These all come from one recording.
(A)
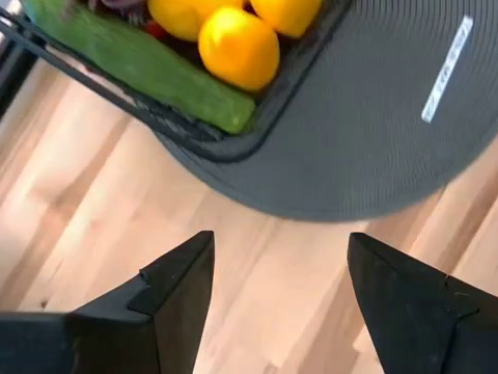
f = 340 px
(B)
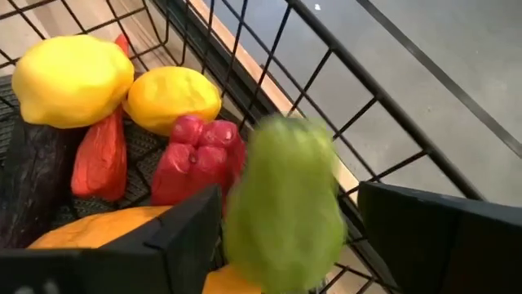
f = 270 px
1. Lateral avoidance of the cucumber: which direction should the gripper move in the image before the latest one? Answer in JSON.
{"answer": "right"}
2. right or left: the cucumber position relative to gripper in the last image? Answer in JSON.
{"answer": "left"}
